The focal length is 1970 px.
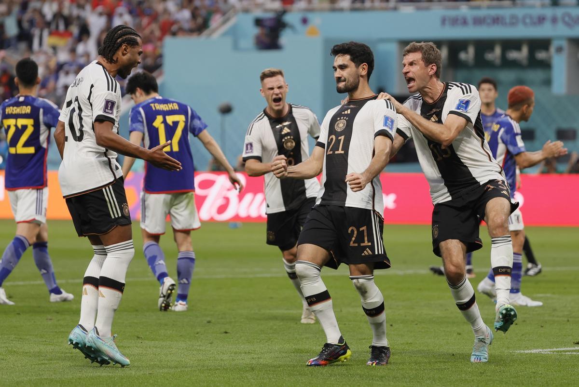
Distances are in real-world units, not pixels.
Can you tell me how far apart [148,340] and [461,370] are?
3797 mm

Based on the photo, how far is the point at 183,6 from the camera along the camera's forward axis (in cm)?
7637

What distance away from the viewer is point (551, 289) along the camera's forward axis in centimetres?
2500

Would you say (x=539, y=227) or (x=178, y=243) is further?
(x=539, y=227)

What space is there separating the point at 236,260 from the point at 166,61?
4165 cm

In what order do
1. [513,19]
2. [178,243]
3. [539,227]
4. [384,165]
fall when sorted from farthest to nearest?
[513,19]
[539,227]
[178,243]
[384,165]

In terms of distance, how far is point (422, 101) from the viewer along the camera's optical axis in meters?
14.8

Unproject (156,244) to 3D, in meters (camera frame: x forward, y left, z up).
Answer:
(21.75, 1.47, -0.57)

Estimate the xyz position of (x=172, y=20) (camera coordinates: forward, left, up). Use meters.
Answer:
(76.25, 4.56, 6.74)

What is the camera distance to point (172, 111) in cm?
2172

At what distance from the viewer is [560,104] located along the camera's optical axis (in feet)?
246

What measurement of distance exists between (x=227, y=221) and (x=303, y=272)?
3651cm

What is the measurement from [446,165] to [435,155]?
0.14 m

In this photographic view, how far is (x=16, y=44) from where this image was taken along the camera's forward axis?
77.9 metres

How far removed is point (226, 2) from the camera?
77.6m

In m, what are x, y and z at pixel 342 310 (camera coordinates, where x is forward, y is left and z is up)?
(20.86, -0.56, -1.24)

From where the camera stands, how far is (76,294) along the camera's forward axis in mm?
23344

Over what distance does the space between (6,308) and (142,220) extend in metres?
2.11

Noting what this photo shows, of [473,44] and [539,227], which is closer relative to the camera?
[539,227]

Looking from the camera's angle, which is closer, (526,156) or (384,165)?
(384,165)

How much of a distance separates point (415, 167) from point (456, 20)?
6501mm

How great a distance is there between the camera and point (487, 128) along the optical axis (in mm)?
25687

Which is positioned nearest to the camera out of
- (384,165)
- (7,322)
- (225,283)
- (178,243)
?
(384,165)
